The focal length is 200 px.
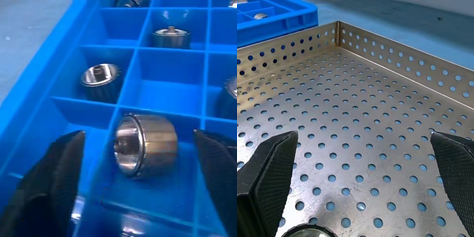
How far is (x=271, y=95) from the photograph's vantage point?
0.709 feet

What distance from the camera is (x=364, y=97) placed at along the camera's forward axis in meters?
0.227

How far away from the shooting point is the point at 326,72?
260 mm

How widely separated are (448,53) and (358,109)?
0.703ft

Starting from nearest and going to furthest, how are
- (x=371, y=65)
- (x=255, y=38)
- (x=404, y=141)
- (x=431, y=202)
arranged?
(x=431, y=202) → (x=404, y=141) → (x=255, y=38) → (x=371, y=65)

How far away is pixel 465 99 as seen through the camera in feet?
0.756

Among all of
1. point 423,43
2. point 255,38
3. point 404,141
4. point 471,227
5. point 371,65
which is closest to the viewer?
point 471,227

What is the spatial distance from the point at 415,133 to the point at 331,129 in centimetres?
8.1

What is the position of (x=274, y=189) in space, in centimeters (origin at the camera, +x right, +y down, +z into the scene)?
(-2.9, 2.5, 6.7)

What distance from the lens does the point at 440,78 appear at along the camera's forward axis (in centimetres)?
23.9

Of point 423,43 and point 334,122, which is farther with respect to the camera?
point 423,43

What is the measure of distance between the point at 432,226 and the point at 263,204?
117mm

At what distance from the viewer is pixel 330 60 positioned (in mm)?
287

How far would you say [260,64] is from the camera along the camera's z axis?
237mm

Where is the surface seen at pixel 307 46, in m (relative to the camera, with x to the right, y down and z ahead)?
(-0.070, -0.105, 0.279)

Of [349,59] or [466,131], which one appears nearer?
[466,131]

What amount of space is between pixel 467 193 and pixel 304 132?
139 mm

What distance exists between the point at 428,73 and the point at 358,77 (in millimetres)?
86

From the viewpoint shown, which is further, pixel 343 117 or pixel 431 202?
pixel 343 117

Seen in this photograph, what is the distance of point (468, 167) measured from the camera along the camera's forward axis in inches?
2.93

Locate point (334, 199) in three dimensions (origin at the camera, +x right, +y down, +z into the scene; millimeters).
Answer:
(-15, 58, 137)

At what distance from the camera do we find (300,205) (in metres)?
0.133
